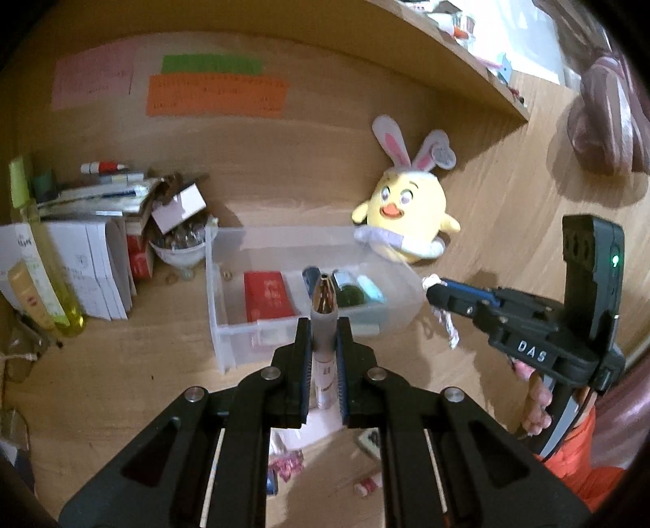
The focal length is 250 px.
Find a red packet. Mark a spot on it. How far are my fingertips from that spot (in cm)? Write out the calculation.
Where the fingertips would meet: pixel (324, 327), depth: about 13.1 cm
Red packet: pixel (267, 299), depth: about 30.5 cm
Forward = object depth - fingertip depth = 30.5 - 13.1 = 17.4 cm
Right of the fingertips: about -7.1 cm
Down from the fingertips: about 1.2 cm
Straight-line distance = sqrt(forward^2 + right^2 + down^2) = sqrt(17.4^2 + (-7.1)^2 + 1.2^2) = 18.8 cm
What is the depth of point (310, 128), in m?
0.369
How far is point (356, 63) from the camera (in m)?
0.317
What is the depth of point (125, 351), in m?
0.201
